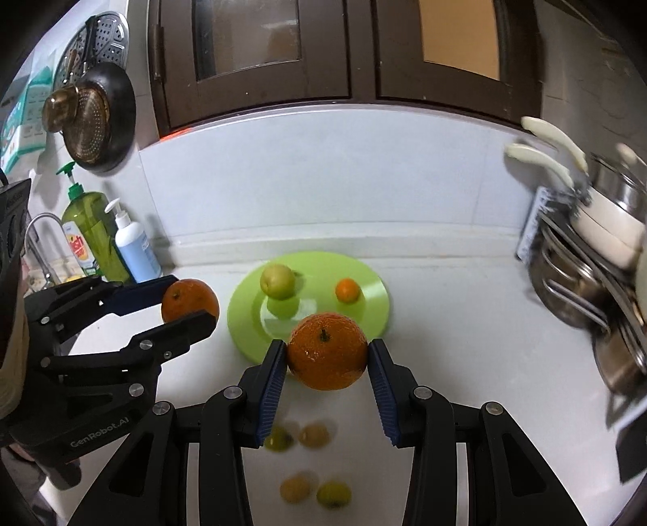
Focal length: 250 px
With respect to the smaller orange at pixel (187, 296), what is the relative position of the speckled yellow-brown round fruit at pixel (326, 347) along the camera's left/right, up/down and forward/back axes?
(A) 3.4 inches right, 0.8 inches down, 1.1 inches back
(B) 3.4 inches left, 0.8 inches down, 1.1 inches back
Answer: A
Does the speckled yellow-brown round fruit at pixel (326, 347) have a width larger than 3 inches?
(A) No
(B) Yes
Answer: A
With respect to the camera, is the smaller orange at pixel (187, 296) moved farther or closer when it's brought to the lime-green round plate at pixel (257, 318)?
(A) closer
(B) farther
Answer: B
